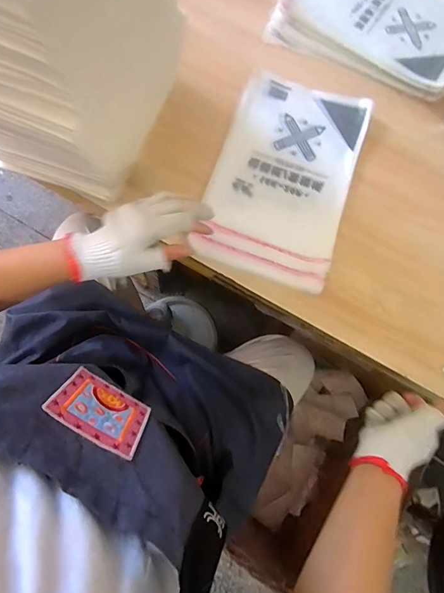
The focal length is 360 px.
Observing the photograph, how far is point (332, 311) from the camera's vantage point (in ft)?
1.782

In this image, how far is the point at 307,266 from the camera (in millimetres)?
545

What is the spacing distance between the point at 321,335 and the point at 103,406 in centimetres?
34.5

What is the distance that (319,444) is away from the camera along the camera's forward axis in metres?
1.199

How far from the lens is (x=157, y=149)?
21.91 inches

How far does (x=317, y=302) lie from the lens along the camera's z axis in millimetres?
542

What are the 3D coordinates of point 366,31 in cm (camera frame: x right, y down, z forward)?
(24.7, -45.9, 62.1)

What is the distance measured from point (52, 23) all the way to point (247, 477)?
1.927ft

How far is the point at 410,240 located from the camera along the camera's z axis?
23.46 inches

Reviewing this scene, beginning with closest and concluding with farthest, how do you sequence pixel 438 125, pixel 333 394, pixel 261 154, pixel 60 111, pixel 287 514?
pixel 60 111 < pixel 261 154 < pixel 438 125 < pixel 287 514 < pixel 333 394

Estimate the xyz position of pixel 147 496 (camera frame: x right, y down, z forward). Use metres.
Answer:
(-0.054, 0.139, 0.259)

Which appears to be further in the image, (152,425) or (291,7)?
(291,7)

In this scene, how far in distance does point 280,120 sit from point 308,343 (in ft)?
2.456

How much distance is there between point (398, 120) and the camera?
0.625 m

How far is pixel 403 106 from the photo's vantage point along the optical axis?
62.8cm

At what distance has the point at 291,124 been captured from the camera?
1.962ft

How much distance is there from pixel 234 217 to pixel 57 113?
0.957ft

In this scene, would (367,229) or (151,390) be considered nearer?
(151,390)

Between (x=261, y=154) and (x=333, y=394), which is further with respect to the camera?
(x=333, y=394)

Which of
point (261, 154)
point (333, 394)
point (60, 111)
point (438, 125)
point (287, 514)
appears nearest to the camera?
point (60, 111)

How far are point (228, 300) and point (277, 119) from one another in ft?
2.621

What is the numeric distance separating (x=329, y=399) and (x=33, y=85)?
47.19 inches

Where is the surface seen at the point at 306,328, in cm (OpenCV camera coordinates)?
(12.3, 4.6, 55.8)
